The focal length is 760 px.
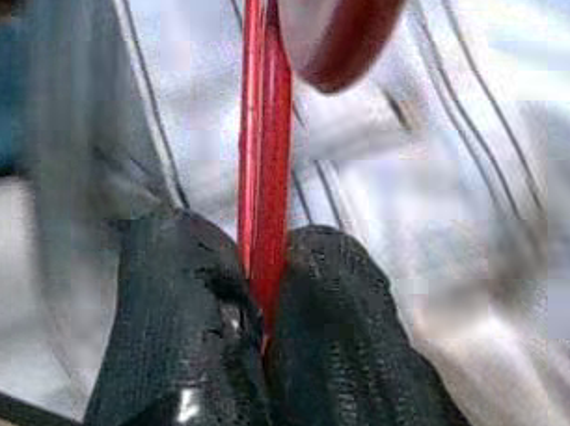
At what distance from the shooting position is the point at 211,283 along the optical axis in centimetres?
7.3

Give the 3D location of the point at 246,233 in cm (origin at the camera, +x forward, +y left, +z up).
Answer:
(9.0, 0.5, -0.2)

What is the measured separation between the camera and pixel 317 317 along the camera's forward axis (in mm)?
73

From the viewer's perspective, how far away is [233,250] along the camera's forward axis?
8.4 cm

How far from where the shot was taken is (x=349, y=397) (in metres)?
0.065

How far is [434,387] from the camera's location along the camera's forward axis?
0.227 feet

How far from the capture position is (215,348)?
2.56 inches

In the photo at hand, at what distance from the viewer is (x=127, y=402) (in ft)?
0.201

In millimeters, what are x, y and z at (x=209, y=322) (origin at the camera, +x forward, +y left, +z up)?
(67, 7, -10)

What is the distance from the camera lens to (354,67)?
7.2 cm

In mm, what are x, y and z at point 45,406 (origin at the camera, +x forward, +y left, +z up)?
(272, 89, -72)

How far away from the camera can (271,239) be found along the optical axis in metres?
0.089
